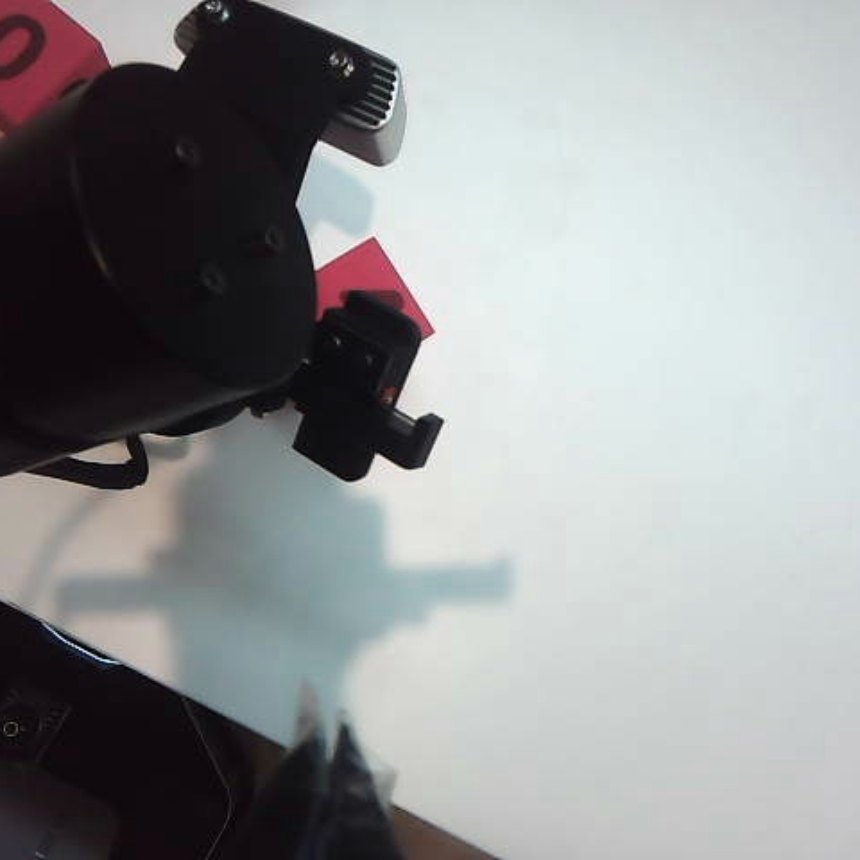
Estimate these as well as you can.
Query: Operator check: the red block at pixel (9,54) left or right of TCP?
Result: Left.
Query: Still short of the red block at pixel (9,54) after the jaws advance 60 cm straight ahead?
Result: No.
